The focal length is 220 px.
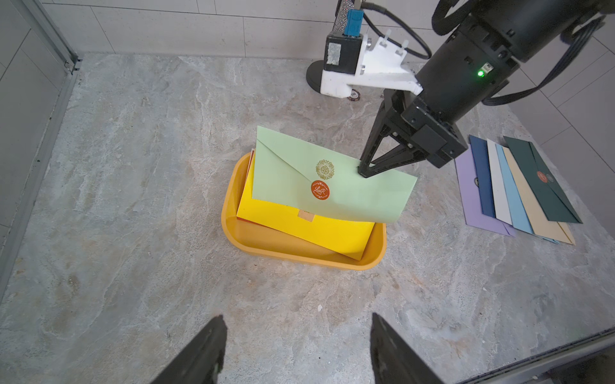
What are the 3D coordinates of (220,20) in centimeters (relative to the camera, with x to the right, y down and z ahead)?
(-17.9, -38.0, 48.7)

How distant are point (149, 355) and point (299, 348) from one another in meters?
0.191

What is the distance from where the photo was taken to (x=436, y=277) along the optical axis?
36.6 centimetres

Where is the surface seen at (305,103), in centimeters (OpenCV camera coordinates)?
(1.3, -20.3, 48.7)

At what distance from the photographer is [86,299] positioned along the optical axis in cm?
28.4

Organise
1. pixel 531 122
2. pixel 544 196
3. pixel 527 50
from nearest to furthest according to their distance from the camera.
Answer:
pixel 527 50 < pixel 544 196 < pixel 531 122

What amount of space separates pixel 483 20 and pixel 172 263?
422 mm

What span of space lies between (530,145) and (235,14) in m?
0.783

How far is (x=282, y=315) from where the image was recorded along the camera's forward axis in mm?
310

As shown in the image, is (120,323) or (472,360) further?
(472,360)

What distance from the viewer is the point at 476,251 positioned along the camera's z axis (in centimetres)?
40.0

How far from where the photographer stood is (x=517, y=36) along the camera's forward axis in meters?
0.159

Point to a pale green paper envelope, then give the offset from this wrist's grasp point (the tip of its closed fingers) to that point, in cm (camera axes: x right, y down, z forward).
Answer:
(349,199), offset (6.9, -5.0, 20.5)

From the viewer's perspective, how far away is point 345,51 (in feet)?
0.644

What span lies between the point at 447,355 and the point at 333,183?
297mm

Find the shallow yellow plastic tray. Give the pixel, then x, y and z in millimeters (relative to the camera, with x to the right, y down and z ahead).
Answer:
(299, 256), at (0, 78, 315)

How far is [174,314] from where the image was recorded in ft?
0.955

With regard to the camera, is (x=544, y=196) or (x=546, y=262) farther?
(x=544, y=196)

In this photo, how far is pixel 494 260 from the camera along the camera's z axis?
398 mm
